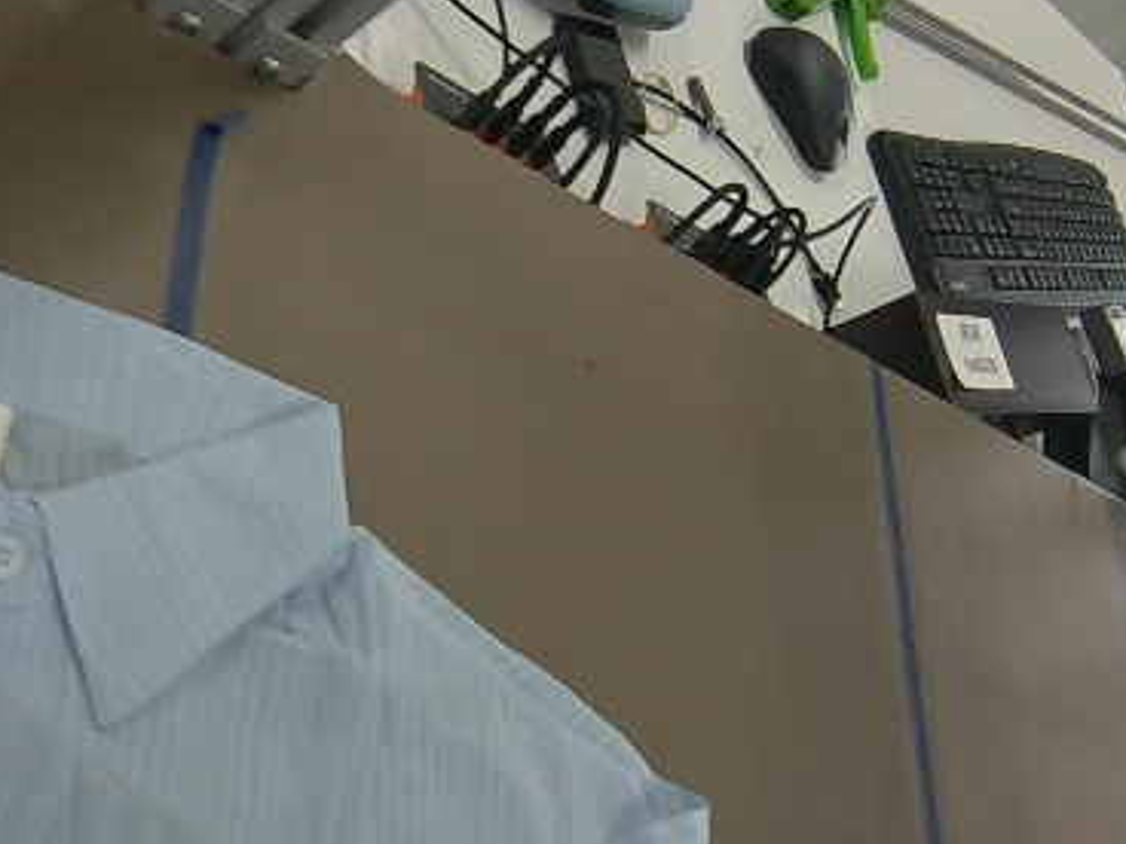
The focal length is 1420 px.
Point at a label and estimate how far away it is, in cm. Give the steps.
Position in the image: (971, 344)
Endpoints: (961, 315), (986, 390)
Apparent size = sqrt((986 - 961)^2 + (390 - 315)^2) = 79 px
True size: about 5.1 cm
Depth = focal length * true size / apparent size = 1420 * 5.1 / 79 = 91.7 cm
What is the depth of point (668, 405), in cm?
59.3
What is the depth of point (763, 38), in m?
0.98
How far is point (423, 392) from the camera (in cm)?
49.6
